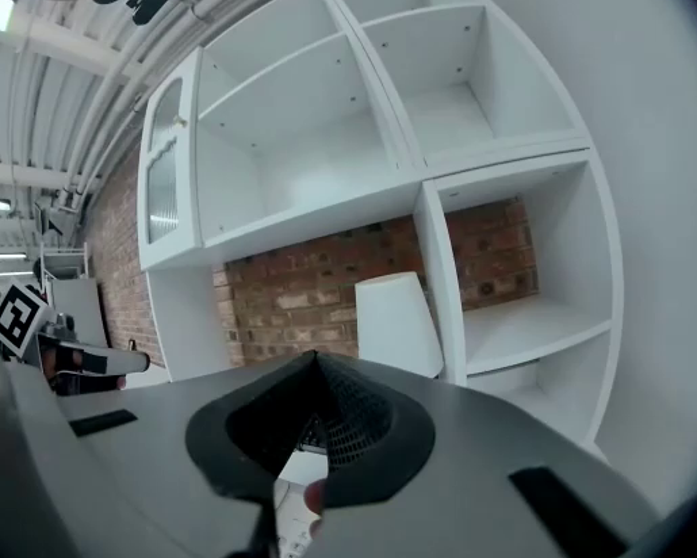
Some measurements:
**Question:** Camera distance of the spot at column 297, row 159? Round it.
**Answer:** 52 cm

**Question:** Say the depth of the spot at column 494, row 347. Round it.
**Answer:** 28 cm

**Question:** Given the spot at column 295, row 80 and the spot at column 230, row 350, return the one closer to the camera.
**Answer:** The spot at column 295, row 80

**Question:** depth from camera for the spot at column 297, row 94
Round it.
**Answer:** 35 cm

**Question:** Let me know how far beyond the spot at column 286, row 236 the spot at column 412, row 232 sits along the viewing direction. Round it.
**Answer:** 11 cm

